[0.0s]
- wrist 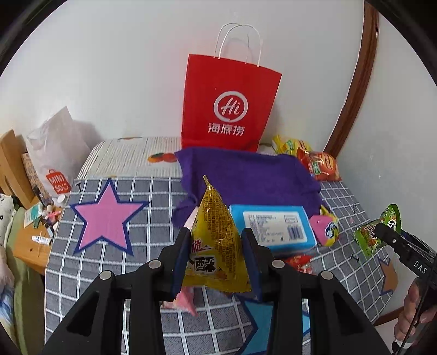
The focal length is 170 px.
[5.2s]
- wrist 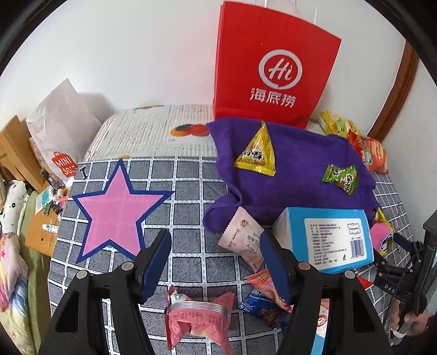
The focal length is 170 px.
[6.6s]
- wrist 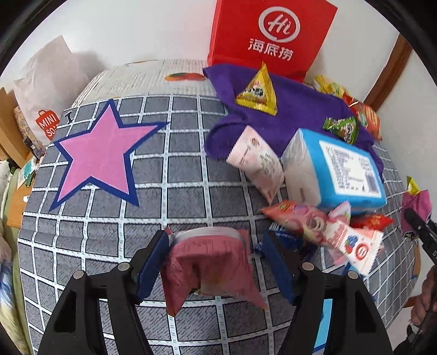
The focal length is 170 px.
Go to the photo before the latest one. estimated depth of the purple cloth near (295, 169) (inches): 11.5
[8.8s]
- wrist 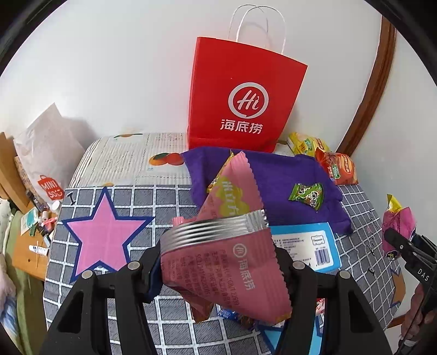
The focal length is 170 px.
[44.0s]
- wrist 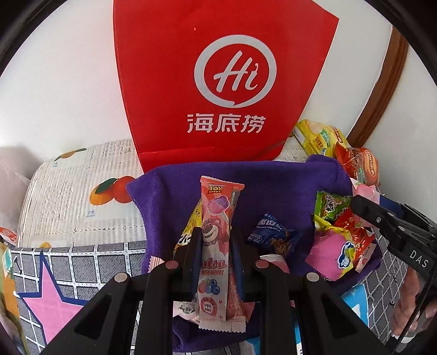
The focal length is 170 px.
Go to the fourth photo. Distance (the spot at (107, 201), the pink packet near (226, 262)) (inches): 11.4
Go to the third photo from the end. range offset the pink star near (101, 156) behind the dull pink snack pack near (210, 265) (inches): 3.3
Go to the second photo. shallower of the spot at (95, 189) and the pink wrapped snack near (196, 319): pink wrapped snack near (196, 319)
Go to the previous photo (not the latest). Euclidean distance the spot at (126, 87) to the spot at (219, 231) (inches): 17.2
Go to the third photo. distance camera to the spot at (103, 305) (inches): 3.9
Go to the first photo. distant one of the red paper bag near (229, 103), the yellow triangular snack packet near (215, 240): red paper bag
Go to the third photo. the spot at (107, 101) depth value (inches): 8.0
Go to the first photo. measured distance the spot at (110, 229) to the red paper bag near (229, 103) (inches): 14.7
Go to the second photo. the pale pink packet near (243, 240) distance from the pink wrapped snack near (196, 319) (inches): 4.0
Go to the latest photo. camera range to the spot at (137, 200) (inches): 7.2
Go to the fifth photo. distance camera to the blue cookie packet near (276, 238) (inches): 7.3
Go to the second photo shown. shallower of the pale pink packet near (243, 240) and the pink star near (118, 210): pale pink packet
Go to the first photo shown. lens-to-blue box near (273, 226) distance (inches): 10.3
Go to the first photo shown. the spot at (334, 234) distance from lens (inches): 10.8
